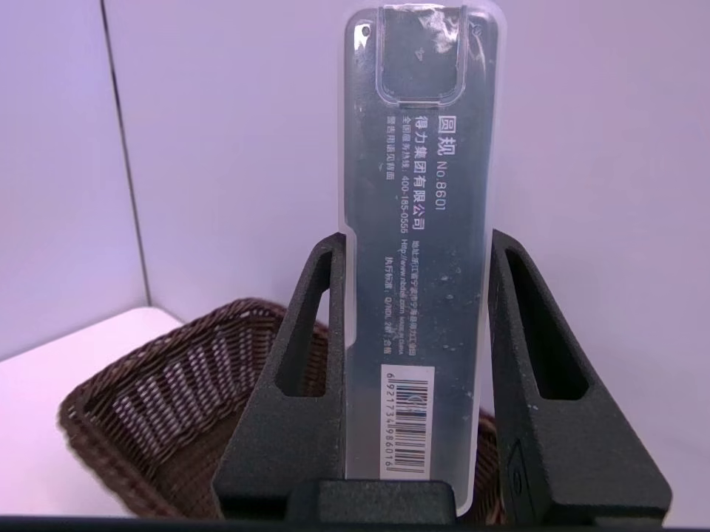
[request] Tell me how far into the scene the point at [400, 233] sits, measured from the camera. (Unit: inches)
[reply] 4.9 in
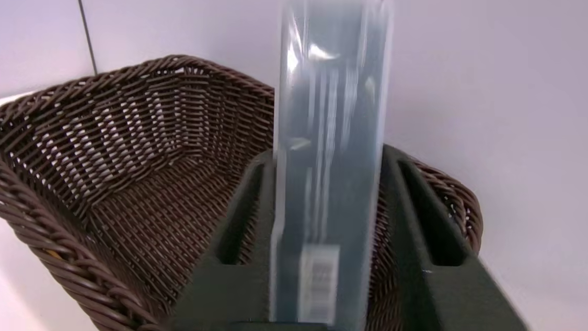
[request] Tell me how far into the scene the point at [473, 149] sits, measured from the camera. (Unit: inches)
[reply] 9.0 in
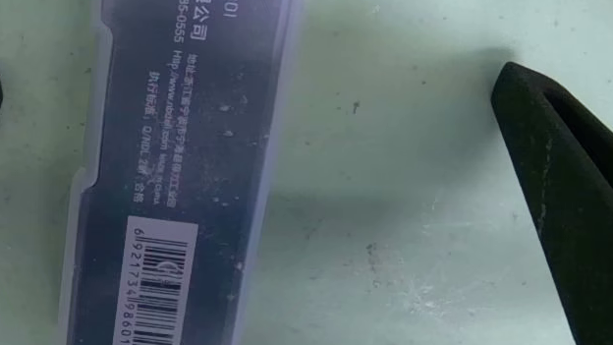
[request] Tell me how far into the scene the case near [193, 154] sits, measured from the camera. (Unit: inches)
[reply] 4.3 in
